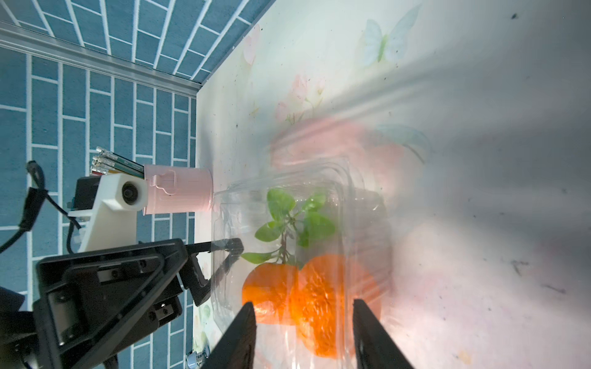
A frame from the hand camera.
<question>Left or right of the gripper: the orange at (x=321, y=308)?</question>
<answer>Right</answer>
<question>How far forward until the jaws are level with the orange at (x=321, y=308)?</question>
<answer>1.4 cm</answer>
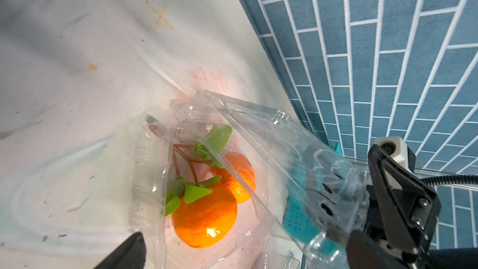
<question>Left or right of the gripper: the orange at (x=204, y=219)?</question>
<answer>Left</answer>
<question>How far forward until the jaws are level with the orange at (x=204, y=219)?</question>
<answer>5.9 cm</answer>
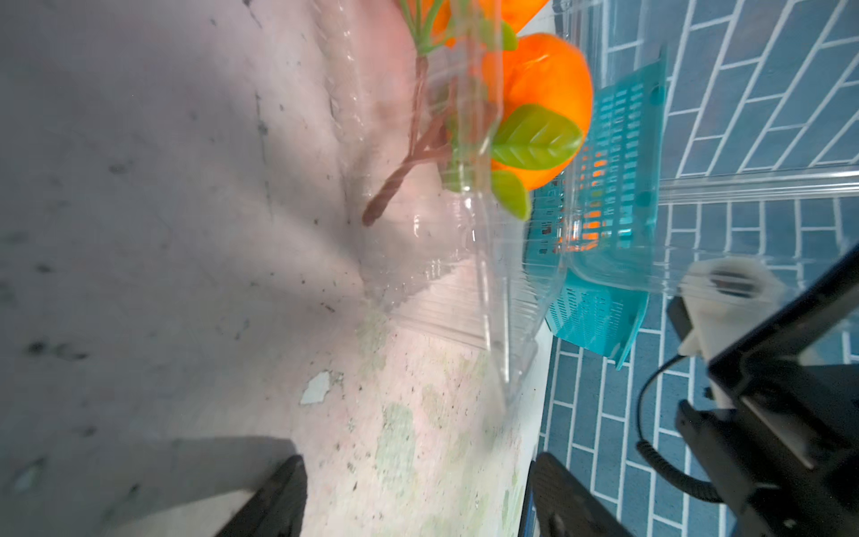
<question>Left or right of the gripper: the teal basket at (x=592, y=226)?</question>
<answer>Right</answer>
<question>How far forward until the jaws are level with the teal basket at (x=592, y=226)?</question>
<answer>20.9 cm</answer>
